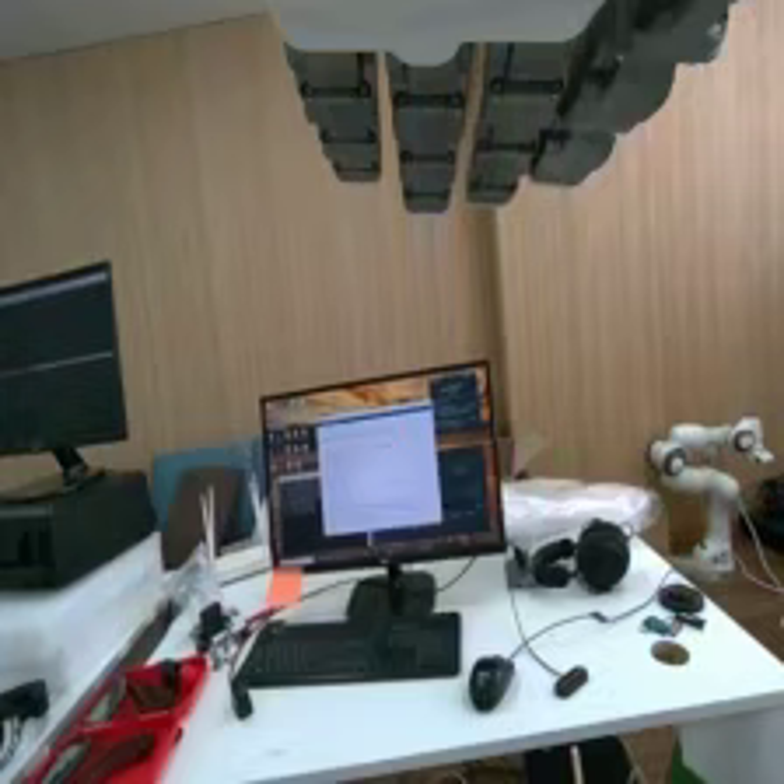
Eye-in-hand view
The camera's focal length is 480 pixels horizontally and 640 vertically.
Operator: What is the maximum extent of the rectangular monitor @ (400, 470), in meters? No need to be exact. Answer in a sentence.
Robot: A ruler laid along the rectangular monitor @ (400, 470) would read about 0.52 m.
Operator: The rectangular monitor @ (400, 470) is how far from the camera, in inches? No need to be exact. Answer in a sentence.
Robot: The rectangular monitor @ (400, 470) sits 44 in from the camera.
